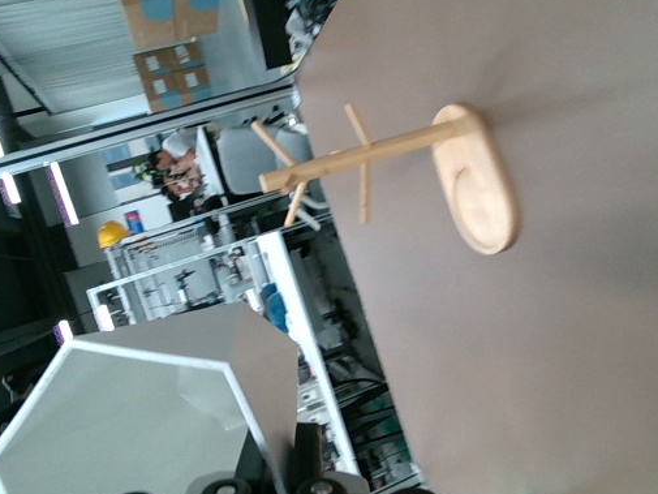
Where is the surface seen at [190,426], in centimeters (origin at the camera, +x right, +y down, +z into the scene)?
(-5.5, 7.2, 19.6)

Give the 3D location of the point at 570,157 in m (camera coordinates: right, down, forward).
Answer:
(0.254, -0.095, 0.539)

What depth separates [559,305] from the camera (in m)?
0.630

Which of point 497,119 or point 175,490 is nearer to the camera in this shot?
point 175,490

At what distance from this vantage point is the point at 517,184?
633 millimetres

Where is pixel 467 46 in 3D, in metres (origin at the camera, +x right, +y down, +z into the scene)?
(0.172, -0.250, 0.640)

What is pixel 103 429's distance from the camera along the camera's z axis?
0.170m

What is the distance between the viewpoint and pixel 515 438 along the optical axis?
0.845 meters

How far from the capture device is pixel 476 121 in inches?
26.11

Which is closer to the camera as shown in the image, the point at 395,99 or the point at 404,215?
the point at 395,99

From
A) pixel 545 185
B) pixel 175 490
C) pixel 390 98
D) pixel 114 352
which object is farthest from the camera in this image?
pixel 390 98

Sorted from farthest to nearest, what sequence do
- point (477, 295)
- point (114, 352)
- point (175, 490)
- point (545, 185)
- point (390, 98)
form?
point (390, 98) → point (477, 295) → point (545, 185) → point (175, 490) → point (114, 352)

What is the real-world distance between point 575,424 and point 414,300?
1.419 feet

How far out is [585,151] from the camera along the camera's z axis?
0.517 m

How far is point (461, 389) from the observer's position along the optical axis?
0.982m

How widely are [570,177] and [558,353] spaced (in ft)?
0.813

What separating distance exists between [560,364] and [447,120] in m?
0.365

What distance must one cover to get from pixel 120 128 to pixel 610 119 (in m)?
1.071

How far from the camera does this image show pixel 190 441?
0.634 ft

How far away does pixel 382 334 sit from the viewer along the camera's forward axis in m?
1.336

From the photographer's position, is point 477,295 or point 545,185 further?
point 477,295

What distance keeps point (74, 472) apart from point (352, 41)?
35.87 inches

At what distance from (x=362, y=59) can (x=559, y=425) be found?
68.4cm
